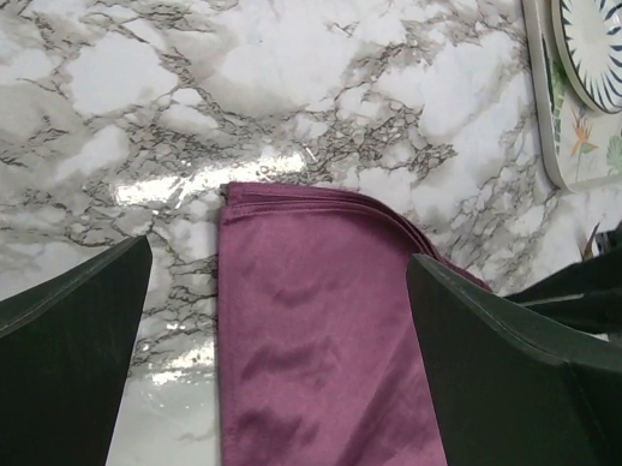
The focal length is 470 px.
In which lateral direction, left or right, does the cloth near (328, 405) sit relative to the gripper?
right
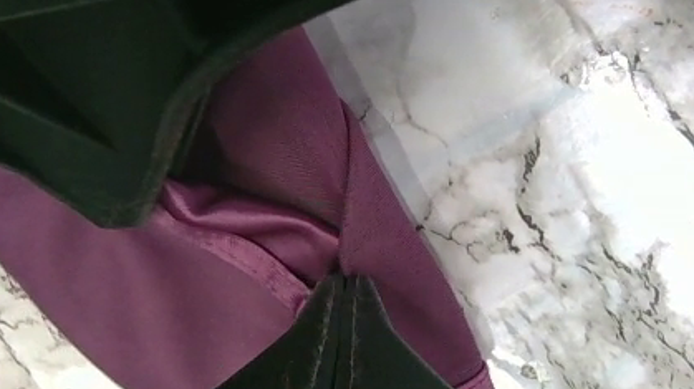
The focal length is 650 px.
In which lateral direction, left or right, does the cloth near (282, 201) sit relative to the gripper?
left
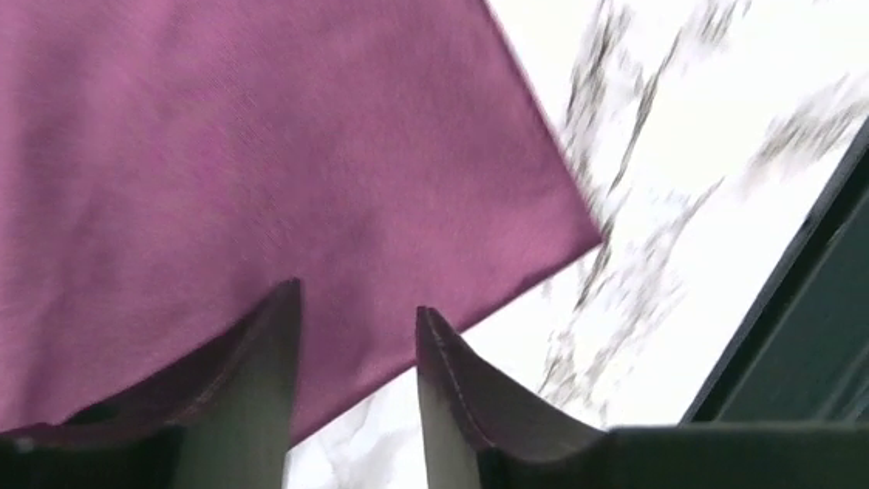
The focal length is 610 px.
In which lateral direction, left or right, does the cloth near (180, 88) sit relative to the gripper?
left
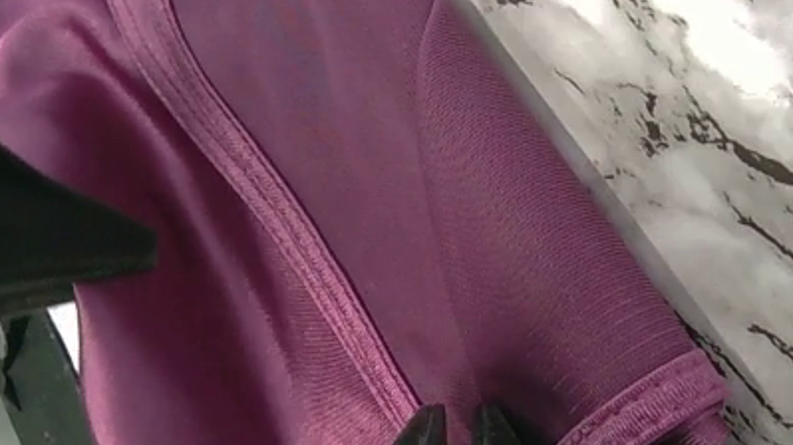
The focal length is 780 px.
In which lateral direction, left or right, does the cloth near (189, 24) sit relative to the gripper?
left
